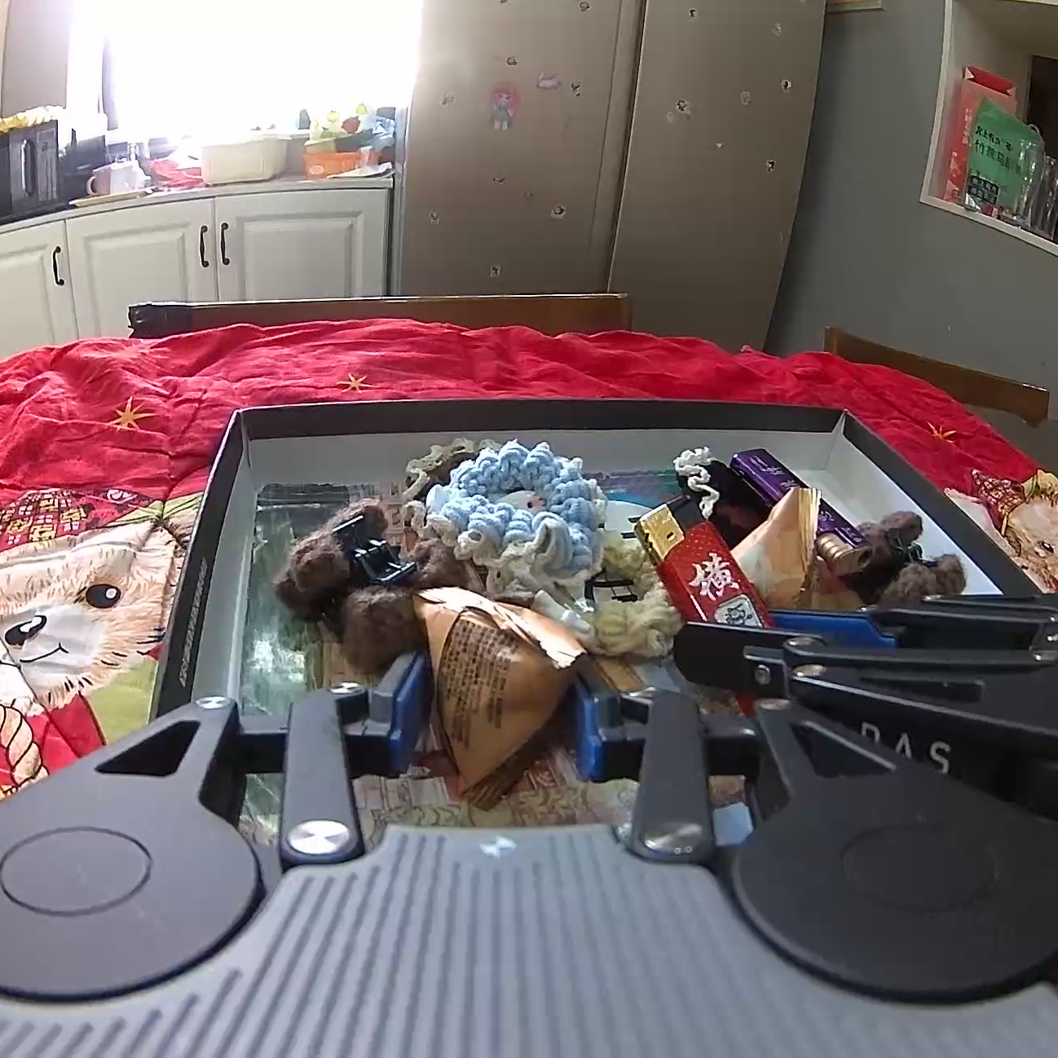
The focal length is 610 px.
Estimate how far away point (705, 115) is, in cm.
105.3
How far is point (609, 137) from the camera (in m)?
1.06
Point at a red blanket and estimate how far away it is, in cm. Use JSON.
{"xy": [28, 500], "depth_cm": 22.9}
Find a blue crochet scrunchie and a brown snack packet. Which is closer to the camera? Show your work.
Blue crochet scrunchie: pixel (499, 518), depth: about 18.0 cm
Brown snack packet: pixel (499, 659), depth: about 14.3 cm
Comparison: 14.3 < 18.0
Answer: brown snack packet
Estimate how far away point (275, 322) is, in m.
0.51
